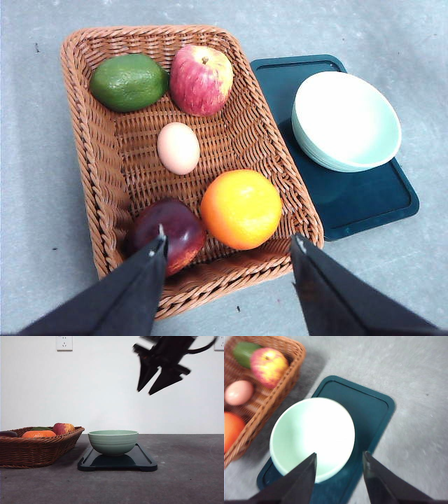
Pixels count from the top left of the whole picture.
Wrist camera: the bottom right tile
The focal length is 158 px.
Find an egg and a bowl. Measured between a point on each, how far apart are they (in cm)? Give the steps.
Egg: pixel (238, 392), depth: about 31.7 cm
Bowl: pixel (311, 437), depth: about 29.2 cm
Offset across the image: about 17.2 cm
Depth offset = 31.7 - 29.2 = 2.5 cm
Total distance = sqrt(offset across the image^2 + depth offset^2) = sqrt(17.2^2 + 2.5^2) = 17.4 cm
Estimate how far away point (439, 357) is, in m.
0.330
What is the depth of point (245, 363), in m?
0.342
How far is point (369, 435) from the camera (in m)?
0.288
